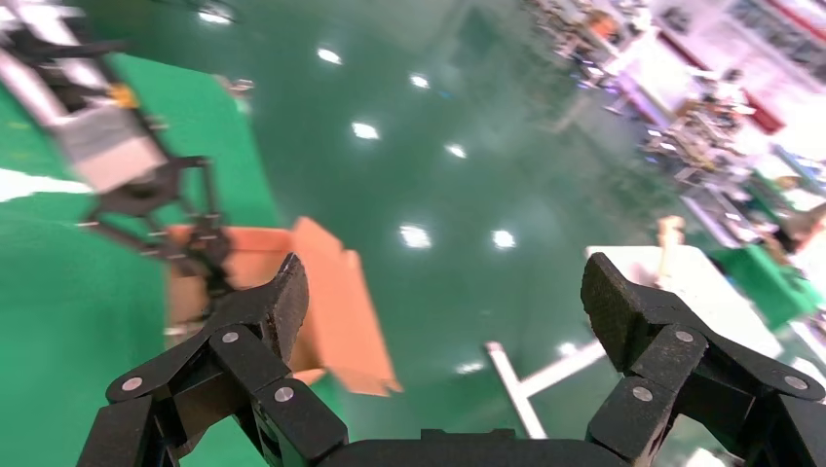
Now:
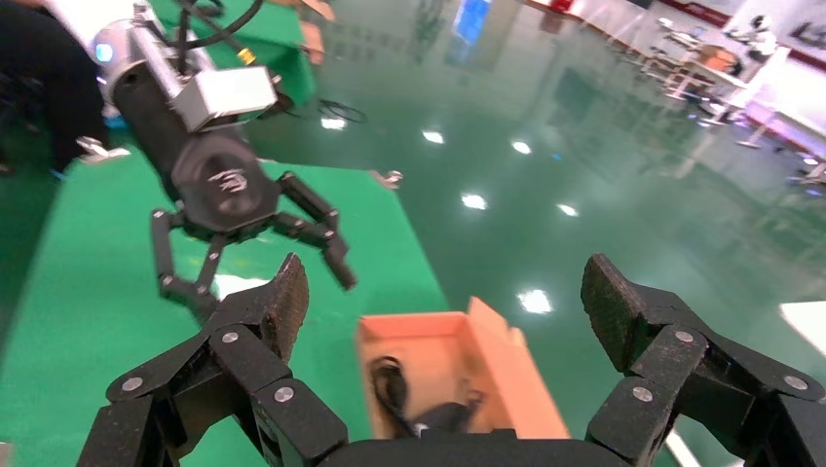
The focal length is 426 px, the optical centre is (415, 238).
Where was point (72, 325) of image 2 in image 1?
out of view
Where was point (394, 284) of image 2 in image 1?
[226, 199]
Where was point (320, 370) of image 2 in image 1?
[120, 280]
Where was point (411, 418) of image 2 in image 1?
hidden
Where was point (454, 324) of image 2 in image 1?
[282, 243]
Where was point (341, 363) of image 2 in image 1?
[147, 274]
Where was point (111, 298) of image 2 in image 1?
out of view
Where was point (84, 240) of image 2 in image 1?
out of view
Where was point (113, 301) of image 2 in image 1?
out of view
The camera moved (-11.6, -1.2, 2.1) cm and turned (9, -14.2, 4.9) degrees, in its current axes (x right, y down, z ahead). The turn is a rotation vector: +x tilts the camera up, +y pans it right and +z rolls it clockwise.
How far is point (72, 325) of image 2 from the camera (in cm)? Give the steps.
In image 1: out of view, so can't triangulate
Depth ≈ 61.2 cm
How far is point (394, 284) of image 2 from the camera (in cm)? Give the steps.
In image 1: (226, 199)
Lens distortion: small
With the camera's turn undone = (226, 199) rotated by (-9, 14.2, -4.9) degrees = (342, 278)
Disparity in x = 342 - 394 = -52 px
Pixels from centre = 342 - 415 = -73 px
Depth = (focal length · move right - pixels from centre · move ahead) / disparity = (426 · (-11.6) - (-73) · 2.1) / (-52) = (-4941.6 - (-153.3)) / (-52) = -4788.3 / (-52) = 92.1 cm
